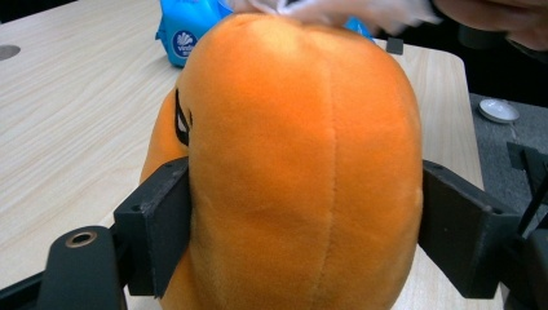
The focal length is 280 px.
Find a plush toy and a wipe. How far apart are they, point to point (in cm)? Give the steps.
Plush toy: pixel (288, 116), depth ≈ 6.0 cm
Wipe: pixel (389, 16), depth ≈ 8.0 cm
Difference across the image ≈ 4.4 cm
Depth difference = 8.0 - 6.0 = 2.0 cm
Distance = sqrt(difference across the image^2 + depth difference^2) = sqrt(4.4^2 + 2.0^2) = 4.8 cm
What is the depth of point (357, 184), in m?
0.063
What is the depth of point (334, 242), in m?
0.064
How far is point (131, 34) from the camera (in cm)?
37.3
